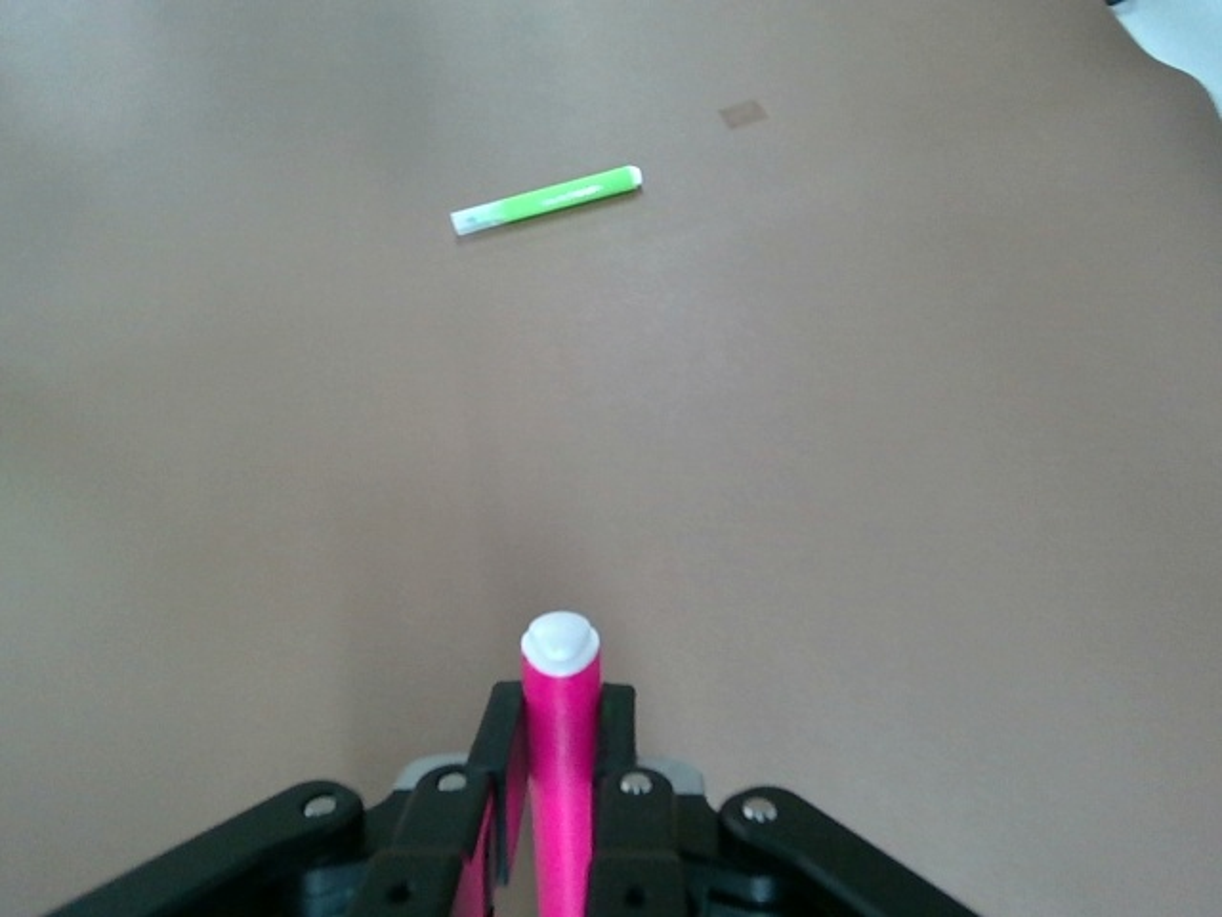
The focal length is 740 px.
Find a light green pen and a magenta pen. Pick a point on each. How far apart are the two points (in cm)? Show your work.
Light green pen: at (621, 180), depth ≈ 50.3 cm
Magenta pen: at (562, 669), depth ≈ 14.2 cm
Difference across the image ≈ 23.2 cm
Depth difference = 50.3 - 14.2 = 36.1 cm
Straight-line distance = sqrt(difference across the image^2 + depth difference^2) = sqrt(23.2^2 + 36.1^2) = 42.9 cm
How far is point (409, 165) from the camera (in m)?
0.548
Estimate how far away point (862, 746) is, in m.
0.325
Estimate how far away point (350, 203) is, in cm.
53.4
